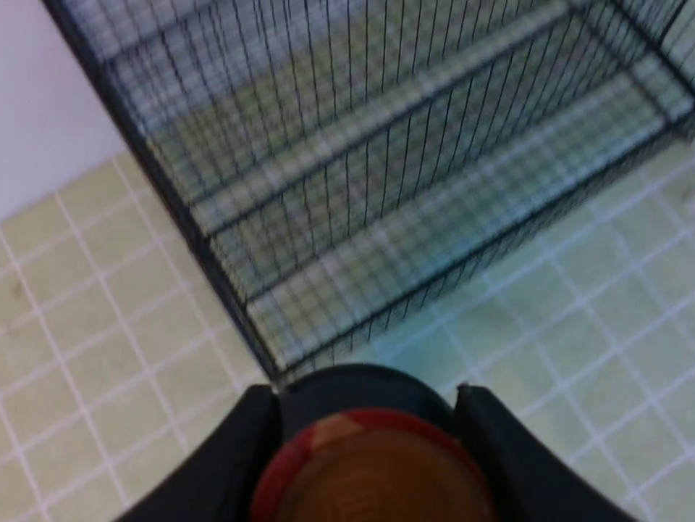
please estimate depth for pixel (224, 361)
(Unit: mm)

465 mm.

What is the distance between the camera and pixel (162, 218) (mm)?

500 mm.

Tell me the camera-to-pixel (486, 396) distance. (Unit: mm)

109 mm.

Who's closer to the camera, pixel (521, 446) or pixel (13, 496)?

Pixel (521, 446).

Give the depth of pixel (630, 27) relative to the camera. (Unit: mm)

547 mm.

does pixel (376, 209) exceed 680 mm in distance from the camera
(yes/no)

No.

